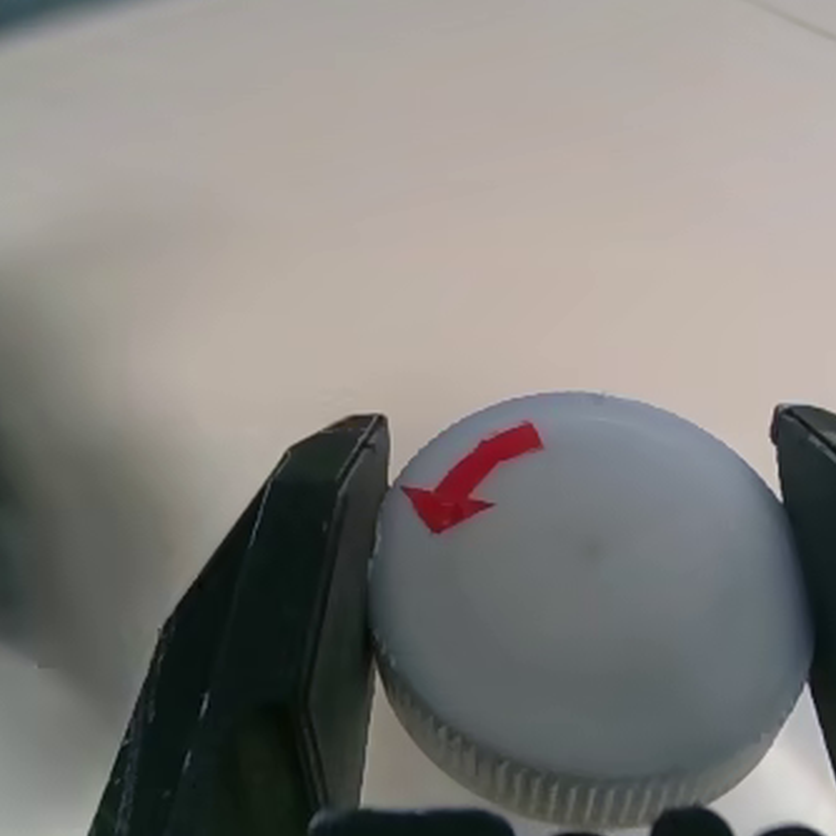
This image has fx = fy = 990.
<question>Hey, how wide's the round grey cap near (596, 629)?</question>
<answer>5 centimetres</answer>
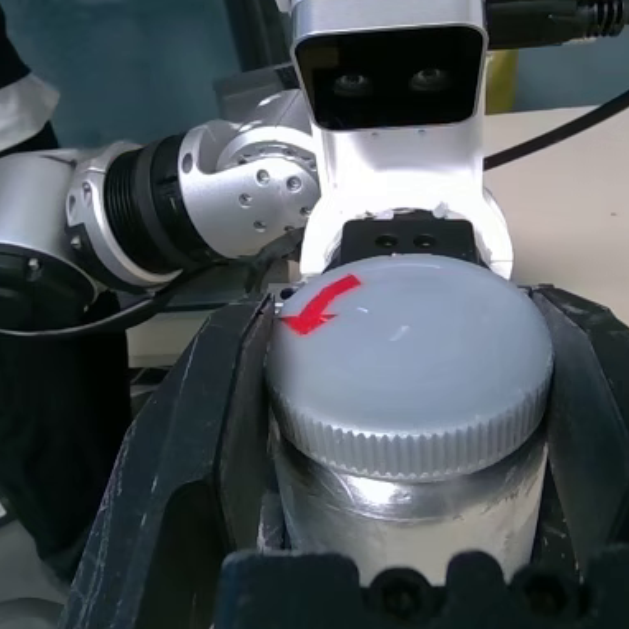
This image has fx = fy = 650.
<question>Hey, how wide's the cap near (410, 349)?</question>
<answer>5 centimetres</answer>
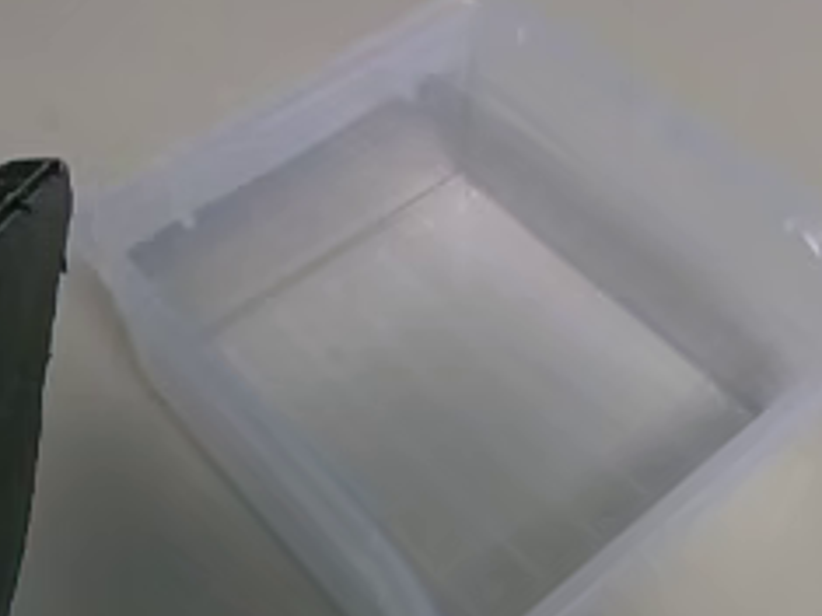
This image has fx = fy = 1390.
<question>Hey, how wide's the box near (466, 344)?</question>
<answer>12 centimetres</answer>
